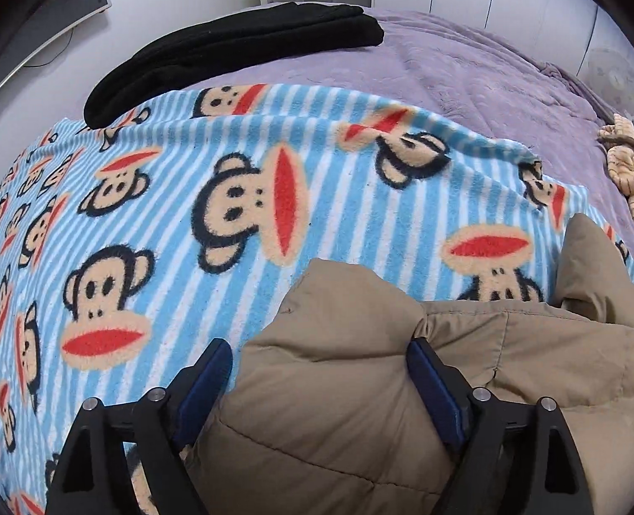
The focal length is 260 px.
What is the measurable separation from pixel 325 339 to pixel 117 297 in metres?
0.12

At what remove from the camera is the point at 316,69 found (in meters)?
0.25

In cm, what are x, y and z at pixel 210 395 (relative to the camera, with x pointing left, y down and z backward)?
(4.1, 5.2, -8.2)

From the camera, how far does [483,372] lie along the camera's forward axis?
0.09m

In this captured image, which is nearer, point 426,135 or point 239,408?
point 239,408

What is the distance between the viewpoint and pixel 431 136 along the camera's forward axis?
0.533 ft

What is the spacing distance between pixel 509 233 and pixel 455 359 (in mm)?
94

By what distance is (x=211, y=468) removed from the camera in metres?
0.07

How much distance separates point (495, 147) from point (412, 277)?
0.14 metres

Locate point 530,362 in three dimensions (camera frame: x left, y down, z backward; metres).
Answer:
(-0.109, 0.051, -0.089)

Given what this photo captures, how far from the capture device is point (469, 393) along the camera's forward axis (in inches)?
2.64

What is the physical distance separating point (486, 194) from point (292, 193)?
127mm

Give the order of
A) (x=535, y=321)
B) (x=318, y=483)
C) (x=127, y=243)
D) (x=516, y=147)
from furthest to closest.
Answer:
(x=516, y=147)
(x=127, y=243)
(x=535, y=321)
(x=318, y=483)

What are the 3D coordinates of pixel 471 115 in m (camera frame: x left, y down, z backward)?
(-0.161, -0.152, -0.206)

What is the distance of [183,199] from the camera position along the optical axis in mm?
146

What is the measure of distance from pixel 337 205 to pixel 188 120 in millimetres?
144

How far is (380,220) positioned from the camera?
0.13 m

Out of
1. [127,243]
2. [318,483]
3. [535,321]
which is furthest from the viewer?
[127,243]

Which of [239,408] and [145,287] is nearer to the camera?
[239,408]

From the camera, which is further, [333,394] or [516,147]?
[516,147]

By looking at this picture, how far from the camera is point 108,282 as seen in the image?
114mm

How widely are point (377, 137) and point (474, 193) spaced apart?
0.239 ft

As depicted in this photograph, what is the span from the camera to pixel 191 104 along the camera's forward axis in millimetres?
189
